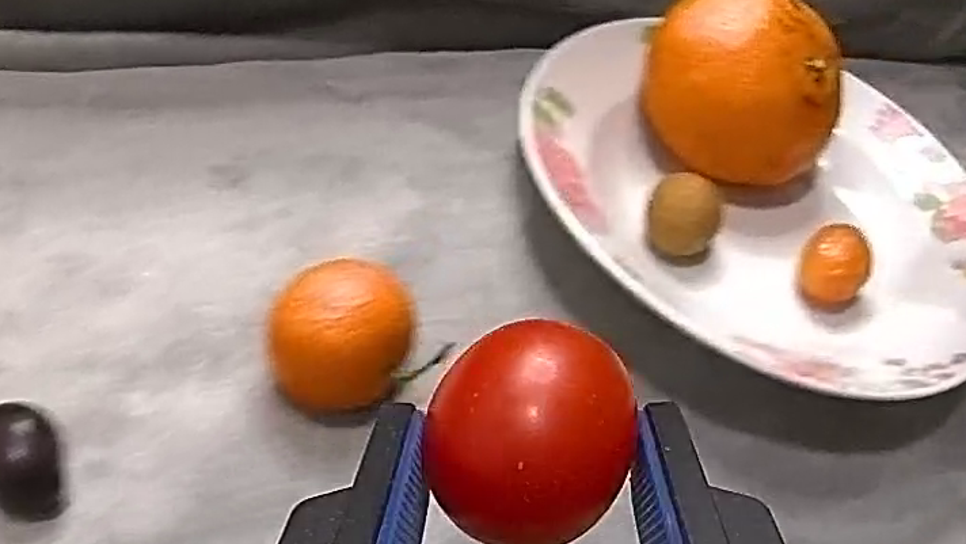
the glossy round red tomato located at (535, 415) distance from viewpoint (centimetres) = 10.4
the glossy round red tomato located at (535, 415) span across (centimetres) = 2.8
